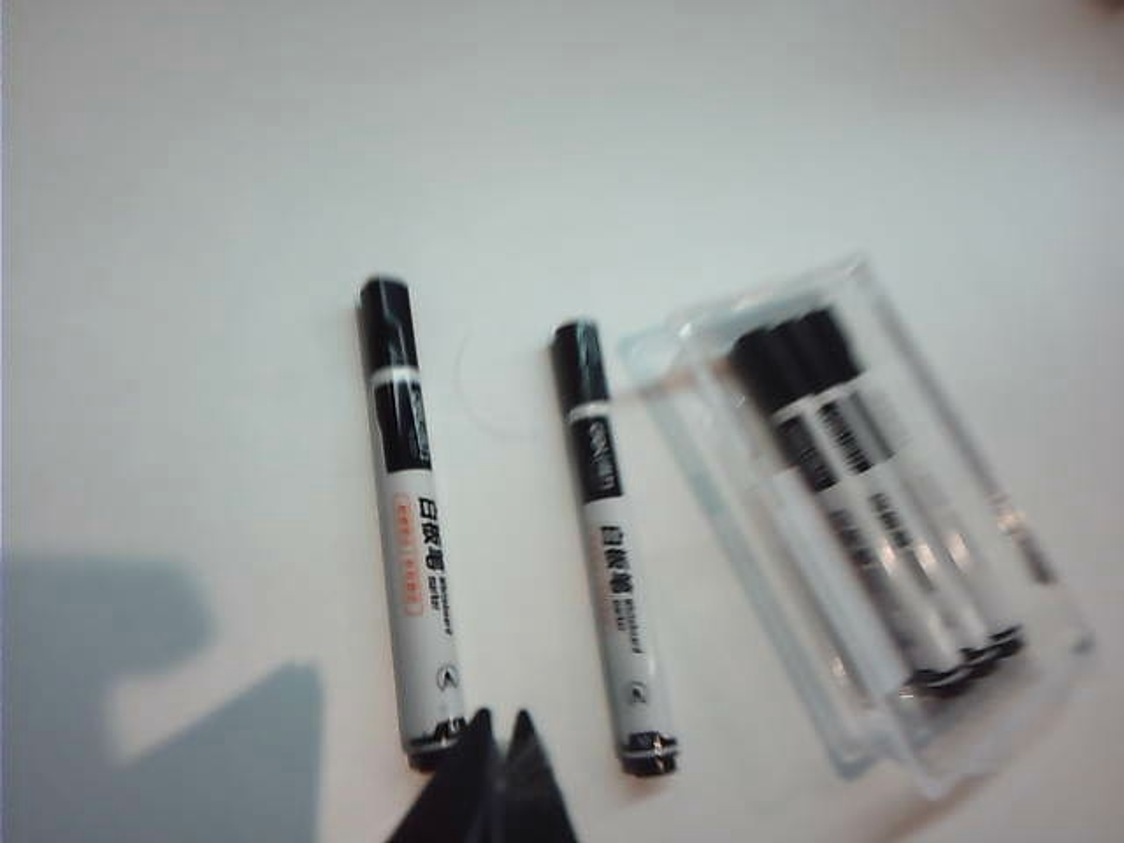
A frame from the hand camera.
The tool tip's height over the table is one hundred thirty-two millimetres.
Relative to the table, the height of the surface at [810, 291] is twenty-two millimetres.
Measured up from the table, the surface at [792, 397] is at seventeen millimetres.
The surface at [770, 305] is twenty millimetres above the table.
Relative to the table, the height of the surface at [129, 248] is zero millimetres.
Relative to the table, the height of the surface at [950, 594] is sixteen millimetres.
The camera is two hundred thirty-one millimetres above the table.
